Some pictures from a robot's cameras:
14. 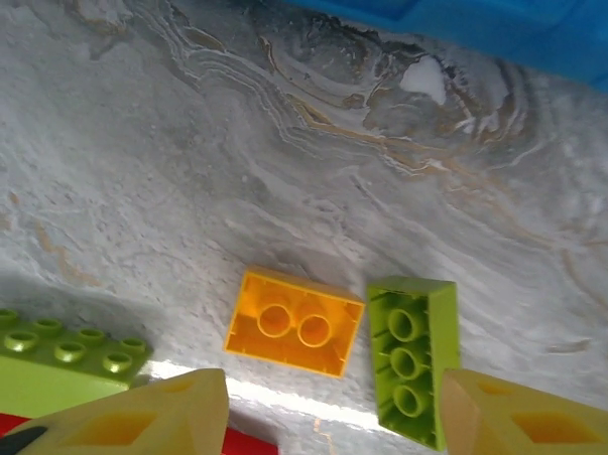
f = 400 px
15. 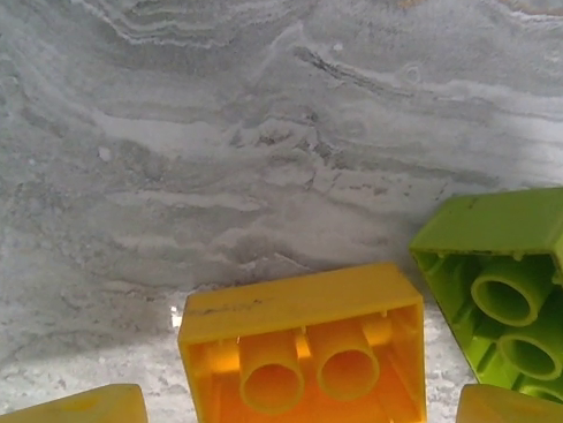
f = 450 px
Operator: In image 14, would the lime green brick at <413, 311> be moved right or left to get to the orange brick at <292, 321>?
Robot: Left
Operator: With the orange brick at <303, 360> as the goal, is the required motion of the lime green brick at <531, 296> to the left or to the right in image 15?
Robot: Left
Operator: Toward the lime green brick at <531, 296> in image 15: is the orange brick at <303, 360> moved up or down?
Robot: Up
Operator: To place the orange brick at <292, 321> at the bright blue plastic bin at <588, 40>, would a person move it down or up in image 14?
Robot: Up
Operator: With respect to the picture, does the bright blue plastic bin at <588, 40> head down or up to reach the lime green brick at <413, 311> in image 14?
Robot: Down
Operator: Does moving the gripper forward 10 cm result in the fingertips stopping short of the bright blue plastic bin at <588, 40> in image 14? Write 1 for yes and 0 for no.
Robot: 0
